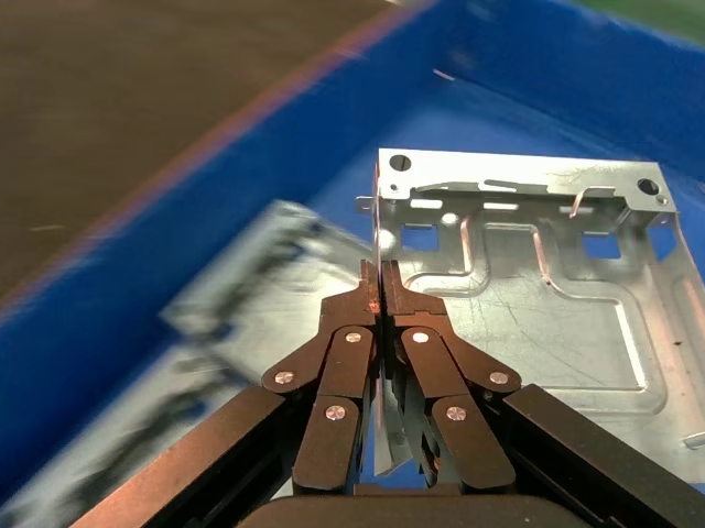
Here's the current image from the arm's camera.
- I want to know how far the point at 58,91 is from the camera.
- 44.4 cm
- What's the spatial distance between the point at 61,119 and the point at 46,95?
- 4.3 cm
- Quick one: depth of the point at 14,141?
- 39.7 cm
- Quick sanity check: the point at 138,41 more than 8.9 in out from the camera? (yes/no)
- Yes
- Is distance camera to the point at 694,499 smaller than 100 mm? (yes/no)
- Yes
